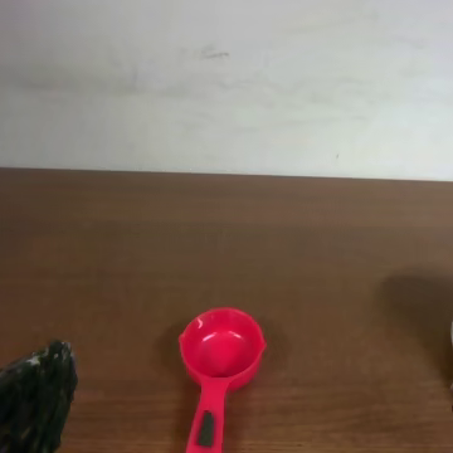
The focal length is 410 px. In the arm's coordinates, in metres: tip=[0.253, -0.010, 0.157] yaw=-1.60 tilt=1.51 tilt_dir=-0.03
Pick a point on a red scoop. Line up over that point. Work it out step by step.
Red scoop: at (223, 345)
Going straight down, the gripper lands: below the image
Offset right in the image ~ -0.033 m
Offset up in the image ~ 0.156 m
Image right, in the arm's axes = (cos(yaw), sin(yaw)) = (cos(-1.60), sin(-1.60)) = (-0.029, -1.000)
Image up, in the arm's axes = (-sin(yaw), cos(yaw)) = (1.000, -0.029)
Move = offset right * image right + offset up * image up = -0.033 * (-0.029, -1.000) + 0.156 * (1.000, -0.029) = (0.157, 0.028) m
Goal = tip + move = (0.253, -0.010) + (0.157, 0.028) = (0.410, 0.018) m
Distance to move = sqrt(0.157**2 + 0.028**2) = 0.159 m
Lined up to begin with (within 0.02 m)? 0.159 >= 0.02, so no
